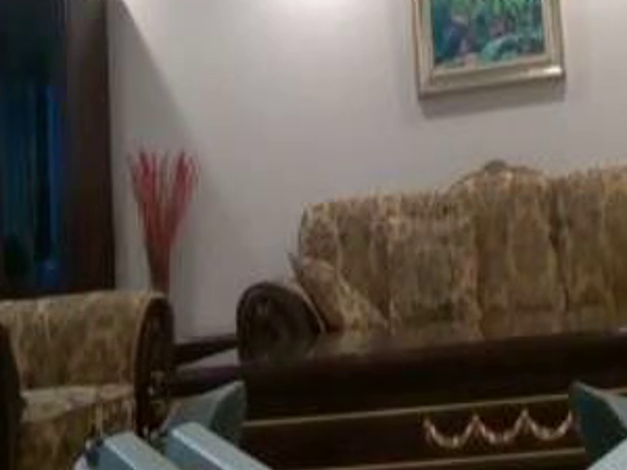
**the depth at the table at column 536, row 389?**
about 4.8 feet

**What is the distance between the table at column 536, row 389 and the point at column 508, row 15, measured point to point?**
about 7.8 feet

**If I'm looking through this camera, how far away is the point at column 508, row 15?**
about 11.4 feet

**Which sits closer to the camera, the point at column 74, row 370 or the point at column 168, row 124, in this frame?**
the point at column 74, row 370

**The point at column 67, row 92: more than 21 feet from the lens or not?**
no

**Compute the depth of the point at column 32, row 63 in camera coordinates.**
about 12.1 feet

